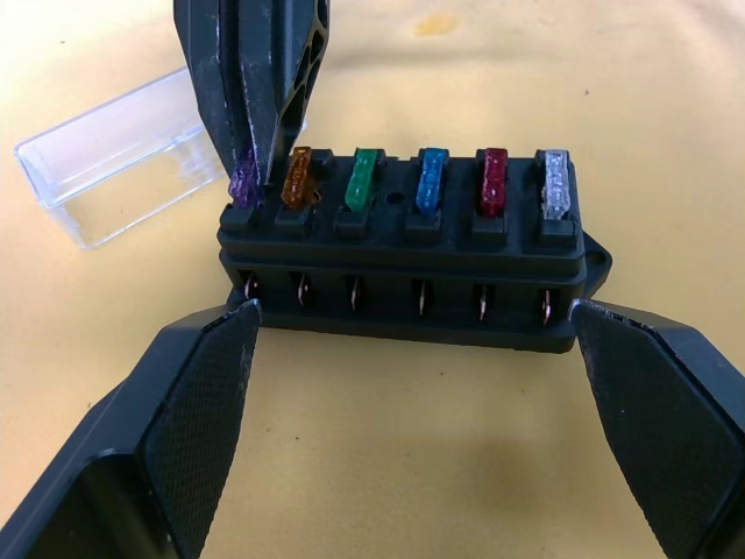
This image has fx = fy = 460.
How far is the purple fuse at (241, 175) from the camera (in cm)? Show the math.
Real size ≈ 1.3 cm
Endpoints: (237, 157), (249, 208)
Apparent size = √((249 − 237)² + (208 − 157)²) = 52 px
Distance = focal length × real size ÷ apparent size = 460 × 1.3 ÷ 52 = 11.5 cm
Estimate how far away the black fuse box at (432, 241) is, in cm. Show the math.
Real size ≈ 10.1 cm
Endpoints: (220, 223), (611, 257)
Apparent size = √((611 − 220)² + (257 − 223)²) = 392 px
Distance = focal length × real size ÷ apparent size = 460 × 10.1 ÷ 392 = 11.9 cm
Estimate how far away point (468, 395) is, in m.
0.114
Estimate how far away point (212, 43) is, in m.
0.107
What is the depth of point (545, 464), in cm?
10.2
